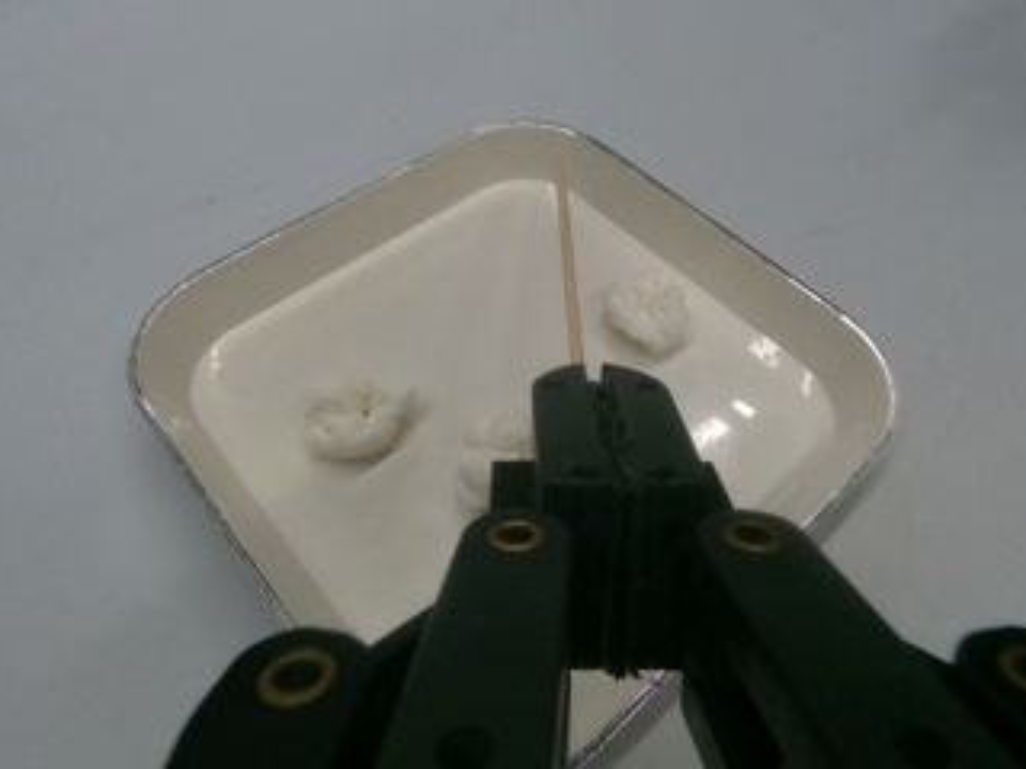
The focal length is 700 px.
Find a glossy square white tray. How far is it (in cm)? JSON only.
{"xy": [402, 286], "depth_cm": 20.5}
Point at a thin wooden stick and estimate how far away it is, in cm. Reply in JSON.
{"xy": [562, 181], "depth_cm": 22.8}
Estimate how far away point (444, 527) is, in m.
0.164
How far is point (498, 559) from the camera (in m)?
0.069
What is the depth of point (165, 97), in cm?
25.7
